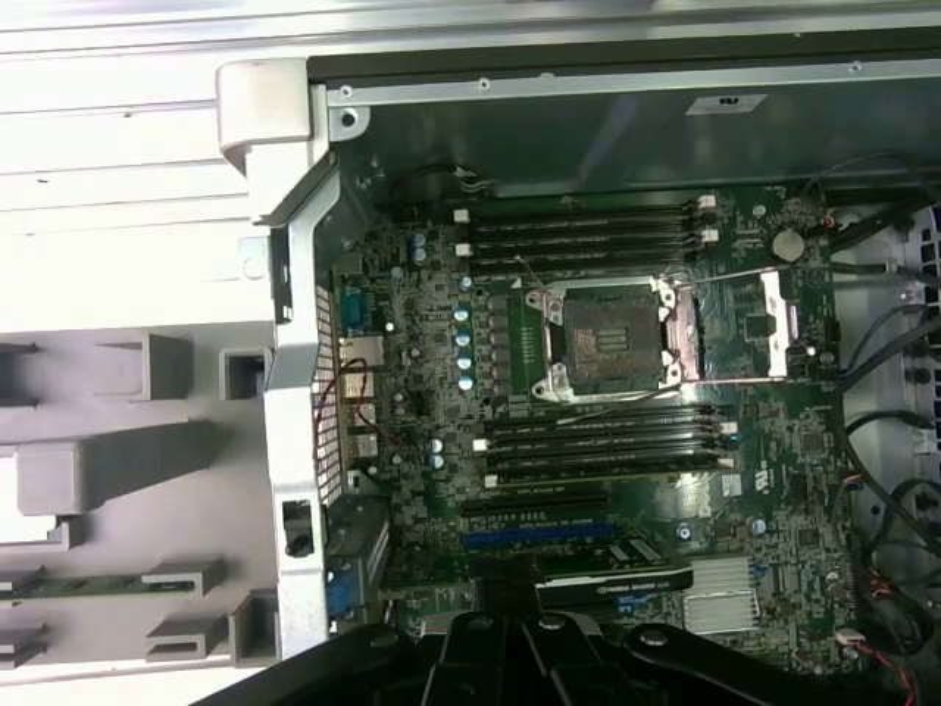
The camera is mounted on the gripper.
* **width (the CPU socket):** 4 in
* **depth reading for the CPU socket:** 14 in
